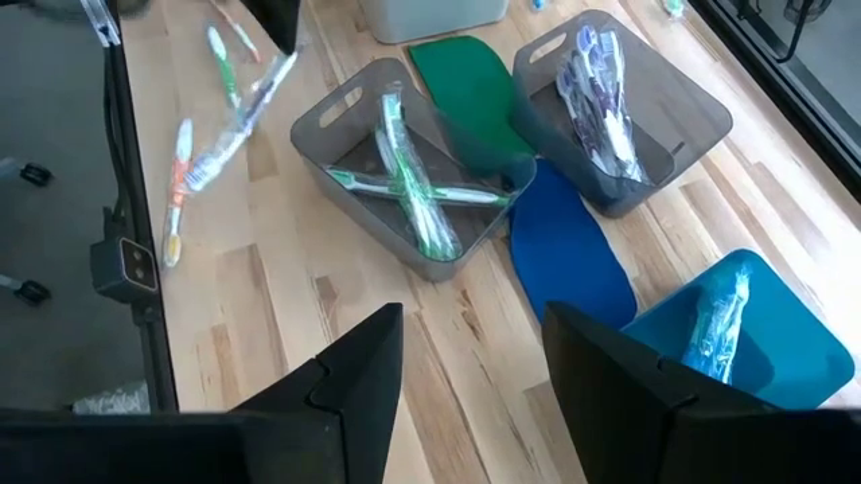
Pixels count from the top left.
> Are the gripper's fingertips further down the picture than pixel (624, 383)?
No.
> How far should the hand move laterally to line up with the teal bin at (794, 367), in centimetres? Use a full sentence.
The left/right gap between the gripper fingers and the teal bin at (794, 367) measures 30.6 centimetres right.
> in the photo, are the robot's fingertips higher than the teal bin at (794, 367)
Yes.
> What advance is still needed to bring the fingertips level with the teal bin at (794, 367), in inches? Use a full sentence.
Measured along the approach axis, the fingertips are short of the teal bin at (794, 367) by 8.9 inches.
